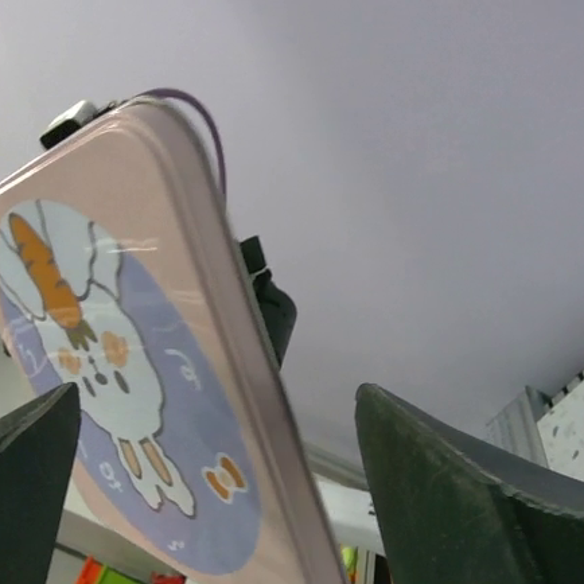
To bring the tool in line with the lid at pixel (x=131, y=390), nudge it left.
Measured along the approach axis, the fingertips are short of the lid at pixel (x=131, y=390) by 0.024 meters.
